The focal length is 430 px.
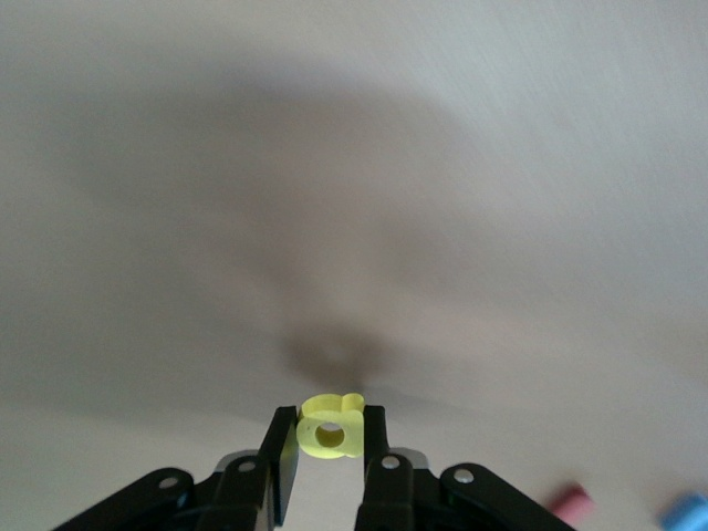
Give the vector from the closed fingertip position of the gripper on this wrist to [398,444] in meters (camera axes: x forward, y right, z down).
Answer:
(0.018, 0.028, 0.012)

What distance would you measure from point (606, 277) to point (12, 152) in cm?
20.2

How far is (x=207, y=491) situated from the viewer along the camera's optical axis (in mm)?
113

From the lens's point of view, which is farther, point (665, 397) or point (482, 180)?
point (665, 397)

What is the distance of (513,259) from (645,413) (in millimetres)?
93

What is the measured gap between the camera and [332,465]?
18.7cm

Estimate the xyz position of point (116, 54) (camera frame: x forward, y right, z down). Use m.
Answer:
(0.124, -0.070, -0.063)

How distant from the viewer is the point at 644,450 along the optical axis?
0.18 m

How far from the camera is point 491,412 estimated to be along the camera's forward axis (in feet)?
0.57

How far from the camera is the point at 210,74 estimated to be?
0.413 feet

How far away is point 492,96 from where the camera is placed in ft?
0.42

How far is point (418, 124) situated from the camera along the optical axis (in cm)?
13.1

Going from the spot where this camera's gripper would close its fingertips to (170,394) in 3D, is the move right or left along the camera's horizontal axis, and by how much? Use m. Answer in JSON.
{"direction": "left", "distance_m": 0.065}

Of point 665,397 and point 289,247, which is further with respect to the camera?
point 665,397

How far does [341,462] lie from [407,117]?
14.4 cm

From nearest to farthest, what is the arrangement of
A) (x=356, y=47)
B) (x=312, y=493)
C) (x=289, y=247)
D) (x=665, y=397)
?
(x=356, y=47)
(x=289, y=247)
(x=665, y=397)
(x=312, y=493)

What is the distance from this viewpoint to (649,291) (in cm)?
15.2

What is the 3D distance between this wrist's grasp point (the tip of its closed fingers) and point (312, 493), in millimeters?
50

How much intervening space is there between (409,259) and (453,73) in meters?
0.06

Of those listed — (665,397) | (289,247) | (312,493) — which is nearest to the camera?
(289,247)

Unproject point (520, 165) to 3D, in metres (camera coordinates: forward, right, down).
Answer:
(0.136, 0.052, -0.033)

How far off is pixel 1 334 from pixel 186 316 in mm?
73

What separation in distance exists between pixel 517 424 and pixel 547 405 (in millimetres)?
15

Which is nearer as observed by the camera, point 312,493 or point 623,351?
point 623,351

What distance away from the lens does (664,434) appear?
0.584 ft

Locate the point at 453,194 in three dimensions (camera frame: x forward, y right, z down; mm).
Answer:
(139, 31, -25)

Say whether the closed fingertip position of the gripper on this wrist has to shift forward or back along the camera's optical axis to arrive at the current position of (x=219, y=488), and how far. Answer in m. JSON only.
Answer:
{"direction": "back", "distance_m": 0.058}
